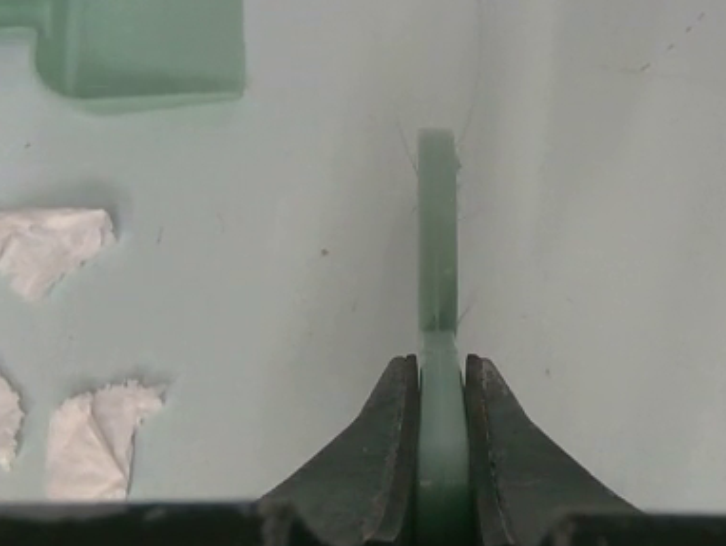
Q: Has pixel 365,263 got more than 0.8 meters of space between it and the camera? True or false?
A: False
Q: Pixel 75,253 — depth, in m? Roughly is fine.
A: 0.47 meters
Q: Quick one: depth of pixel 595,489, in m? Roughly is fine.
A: 0.08 meters
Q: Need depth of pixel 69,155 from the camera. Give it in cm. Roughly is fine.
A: 49 centimeters
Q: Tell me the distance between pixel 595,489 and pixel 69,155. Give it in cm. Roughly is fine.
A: 47 centimeters
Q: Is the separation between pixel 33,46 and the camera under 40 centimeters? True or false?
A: False
